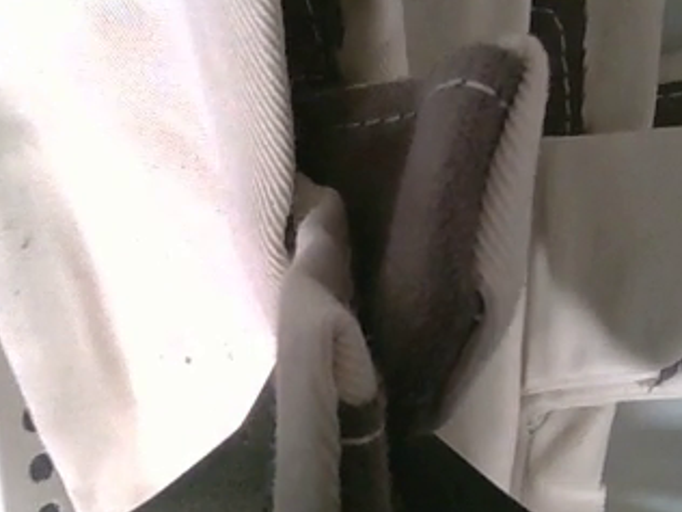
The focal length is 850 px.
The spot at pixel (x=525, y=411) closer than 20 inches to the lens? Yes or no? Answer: yes
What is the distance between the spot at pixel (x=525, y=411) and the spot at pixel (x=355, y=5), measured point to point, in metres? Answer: about 0.096 metres
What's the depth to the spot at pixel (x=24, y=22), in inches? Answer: about 6.2 inches
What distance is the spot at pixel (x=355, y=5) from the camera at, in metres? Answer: about 0.117 metres
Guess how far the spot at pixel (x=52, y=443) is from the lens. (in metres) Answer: about 0.200 metres
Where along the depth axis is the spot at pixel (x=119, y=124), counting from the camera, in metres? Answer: about 0.155 metres
